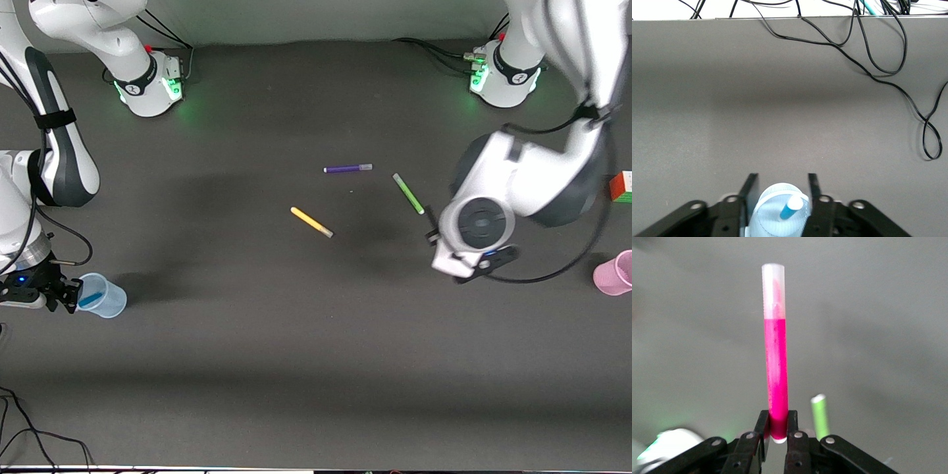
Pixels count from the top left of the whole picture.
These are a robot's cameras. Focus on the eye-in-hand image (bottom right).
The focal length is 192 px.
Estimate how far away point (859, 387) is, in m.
0.34
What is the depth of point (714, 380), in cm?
44.6
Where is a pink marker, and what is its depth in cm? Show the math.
Location: (775, 370)
Edges: (773, 263), (778, 442)
Size in the image = √((778 − 773)² + (442 − 263)²) = 179 px
True size ≈ 13.0 cm
Distance from the camera = focal length × true size ÷ size in the image = 192 × 13.0 ÷ 179 = 13.9 cm
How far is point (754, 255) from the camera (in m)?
0.30
